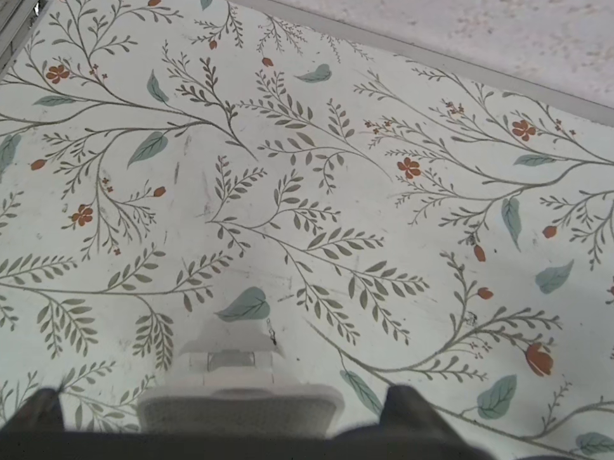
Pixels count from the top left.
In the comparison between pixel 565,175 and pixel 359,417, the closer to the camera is pixel 359,417.
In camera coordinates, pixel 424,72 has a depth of 32 centimeters.
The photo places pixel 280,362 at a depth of 25 centimeters.
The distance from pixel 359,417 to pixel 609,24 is 27 centimeters.
